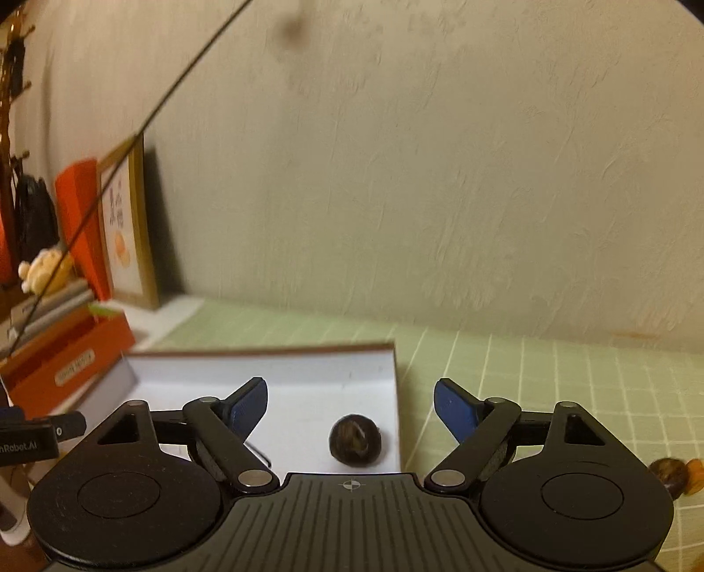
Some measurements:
the spot at (549, 438) z distance from camera (cm):
7
depth offset the spot at (221, 176) relative to the spot at (497, 83) (cm):
20
larger camera distance the spot at (622, 190) or the spot at (301, 322):
spot at (301, 322)
the spot at (307, 159) camera distance (cm):
38
